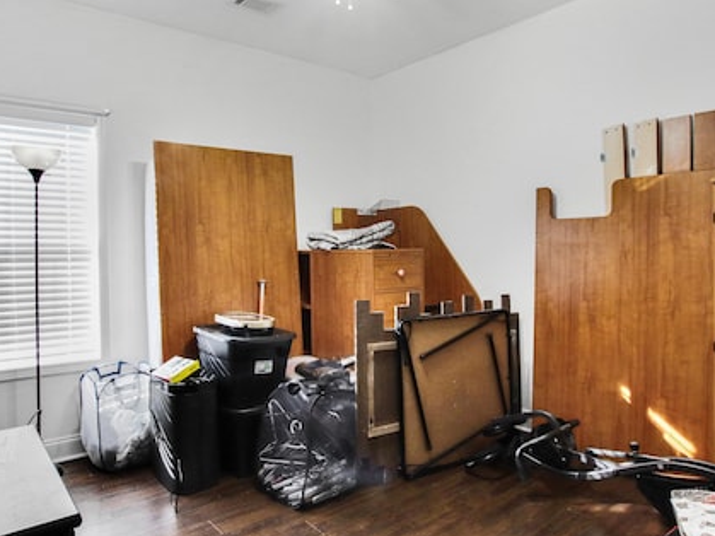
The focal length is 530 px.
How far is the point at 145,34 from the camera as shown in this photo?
345cm

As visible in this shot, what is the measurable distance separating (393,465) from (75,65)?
302cm

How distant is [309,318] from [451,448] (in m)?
1.43

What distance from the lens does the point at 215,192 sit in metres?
3.48

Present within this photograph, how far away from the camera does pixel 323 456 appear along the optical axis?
2768 mm

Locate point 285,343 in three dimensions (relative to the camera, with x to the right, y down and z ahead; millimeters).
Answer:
(-417, 436, 3076)

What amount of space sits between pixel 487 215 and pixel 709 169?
54.7 inches

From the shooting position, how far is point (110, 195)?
335 cm

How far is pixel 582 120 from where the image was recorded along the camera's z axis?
3.31 meters

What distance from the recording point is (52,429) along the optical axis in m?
3.17

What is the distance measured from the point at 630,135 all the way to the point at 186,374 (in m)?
2.83

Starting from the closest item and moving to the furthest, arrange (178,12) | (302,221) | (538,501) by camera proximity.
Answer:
(538,501)
(178,12)
(302,221)

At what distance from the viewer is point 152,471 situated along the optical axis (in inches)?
121

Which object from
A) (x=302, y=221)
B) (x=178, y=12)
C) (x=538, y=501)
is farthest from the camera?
(x=302, y=221)

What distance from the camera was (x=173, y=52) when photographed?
3.58 m

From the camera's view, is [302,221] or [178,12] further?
[302,221]

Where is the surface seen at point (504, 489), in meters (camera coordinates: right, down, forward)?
(0.77, 1.16, 2.85)

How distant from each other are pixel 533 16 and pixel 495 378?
236cm

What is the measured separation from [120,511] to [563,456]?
2279mm

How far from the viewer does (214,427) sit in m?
2.87

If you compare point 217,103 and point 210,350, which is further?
point 217,103

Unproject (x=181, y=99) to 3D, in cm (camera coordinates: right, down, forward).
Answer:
(-122, -116, 363)

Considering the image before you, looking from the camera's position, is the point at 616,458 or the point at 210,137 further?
the point at 210,137
